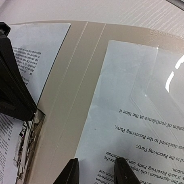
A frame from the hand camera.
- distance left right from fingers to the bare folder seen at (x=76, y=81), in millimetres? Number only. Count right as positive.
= -17
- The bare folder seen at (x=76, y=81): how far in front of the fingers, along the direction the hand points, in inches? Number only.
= 2.0
